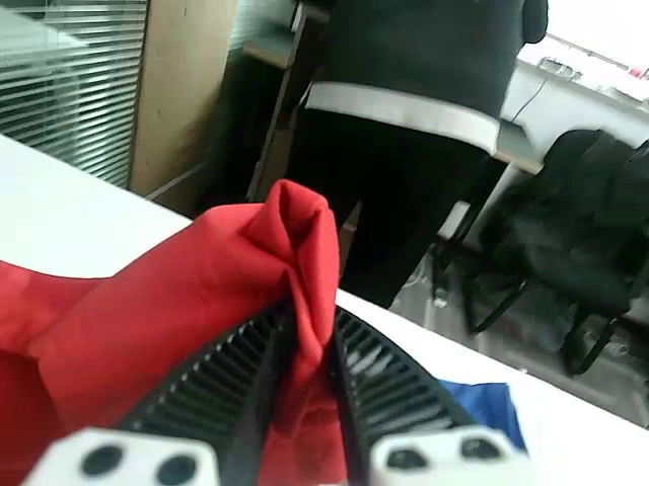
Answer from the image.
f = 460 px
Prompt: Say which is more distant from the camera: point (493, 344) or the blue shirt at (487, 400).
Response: point (493, 344)

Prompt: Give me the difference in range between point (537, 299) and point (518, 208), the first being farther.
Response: approximately 0.35m

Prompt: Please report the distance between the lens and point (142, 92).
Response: approximately 1.34m

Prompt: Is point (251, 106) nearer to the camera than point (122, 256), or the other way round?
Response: point (122, 256)

